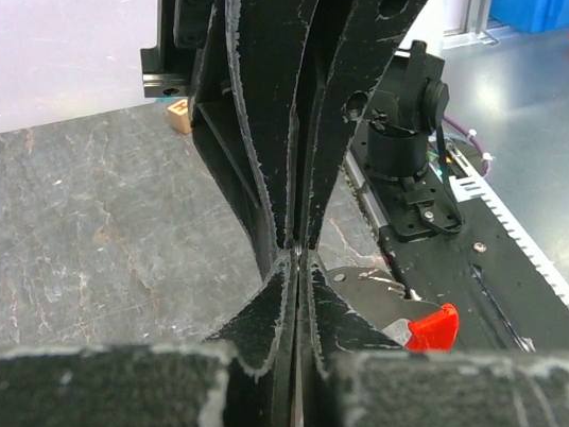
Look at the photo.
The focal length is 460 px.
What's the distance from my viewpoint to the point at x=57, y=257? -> 47 cm.
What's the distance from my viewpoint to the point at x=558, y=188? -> 45 cm.
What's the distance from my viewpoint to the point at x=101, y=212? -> 51 cm.
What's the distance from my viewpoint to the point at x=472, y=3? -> 69 cm.
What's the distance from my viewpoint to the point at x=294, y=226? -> 15 cm.
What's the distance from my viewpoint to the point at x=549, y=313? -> 36 cm.
